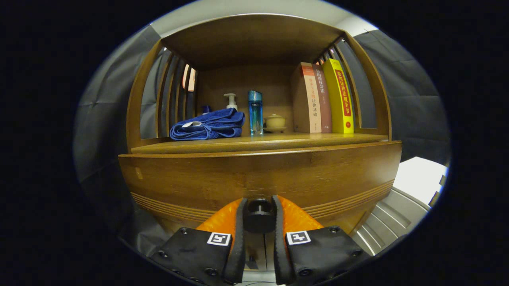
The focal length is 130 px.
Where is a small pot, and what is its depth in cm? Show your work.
Location: (274, 121)
Endpoints: (265, 121), (285, 120)
Size in the image = √((285 − 265)² + (121 − 120)²) = 20 px
Actual size ≈ 7.7 cm
Distance = focal length × actual size / size in the image = 130 × 7.7 / 20 = 50.0 cm
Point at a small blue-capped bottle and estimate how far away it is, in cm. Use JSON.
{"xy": [253, 94], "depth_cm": 49.5}
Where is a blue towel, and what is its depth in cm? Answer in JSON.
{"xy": [218, 124], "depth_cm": 31.1}
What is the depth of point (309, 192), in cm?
18.0
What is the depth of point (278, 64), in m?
0.525
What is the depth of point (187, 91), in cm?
45.6
